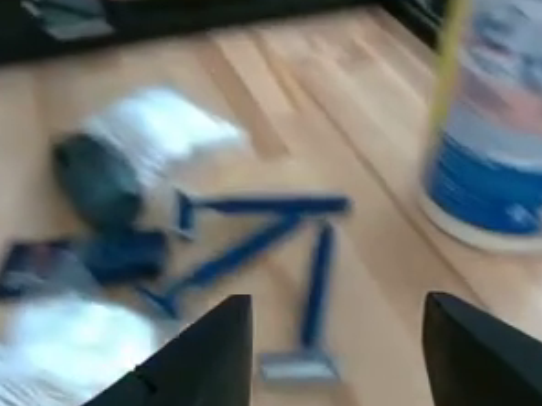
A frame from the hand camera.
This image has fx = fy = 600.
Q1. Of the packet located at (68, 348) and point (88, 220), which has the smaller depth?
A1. The packet located at (68, 348).

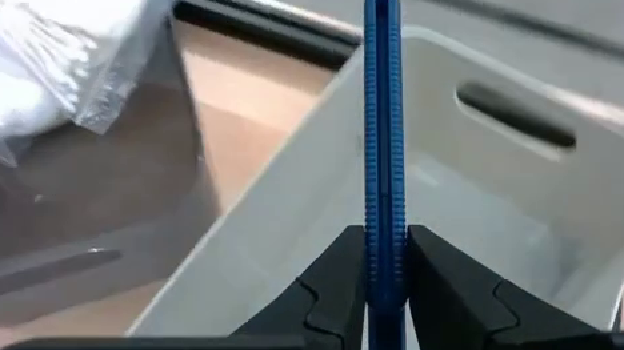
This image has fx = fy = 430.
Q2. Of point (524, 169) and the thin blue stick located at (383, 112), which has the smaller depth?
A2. The thin blue stick located at (383, 112).

